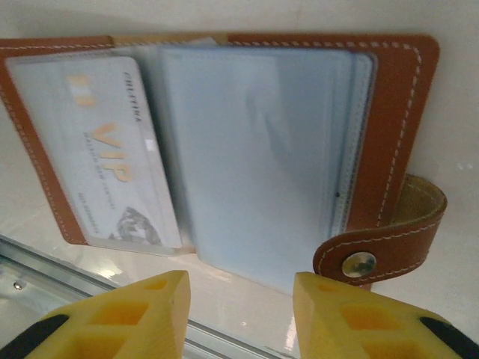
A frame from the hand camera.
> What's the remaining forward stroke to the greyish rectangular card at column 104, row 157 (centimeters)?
4.6 centimeters in the pointing direction.
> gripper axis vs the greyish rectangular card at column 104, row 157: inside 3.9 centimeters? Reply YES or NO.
NO
